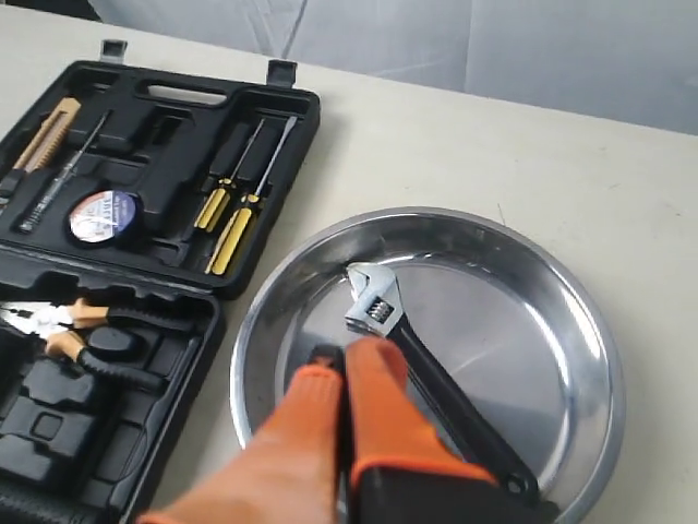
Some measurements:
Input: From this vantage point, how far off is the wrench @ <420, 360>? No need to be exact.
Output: approx. 37 cm
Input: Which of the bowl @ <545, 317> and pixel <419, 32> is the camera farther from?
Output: pixel <419, 32>
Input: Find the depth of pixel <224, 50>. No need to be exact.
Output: approx. 62 cm
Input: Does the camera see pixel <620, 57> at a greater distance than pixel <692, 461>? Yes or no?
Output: yes
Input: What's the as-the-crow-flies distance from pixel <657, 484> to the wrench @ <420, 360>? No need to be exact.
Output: approx. 15 cm
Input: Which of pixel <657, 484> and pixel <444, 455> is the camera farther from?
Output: pixel <657, 484>
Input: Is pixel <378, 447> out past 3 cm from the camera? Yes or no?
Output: yes
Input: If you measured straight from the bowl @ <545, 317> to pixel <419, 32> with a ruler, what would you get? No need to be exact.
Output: approx. 36 cm
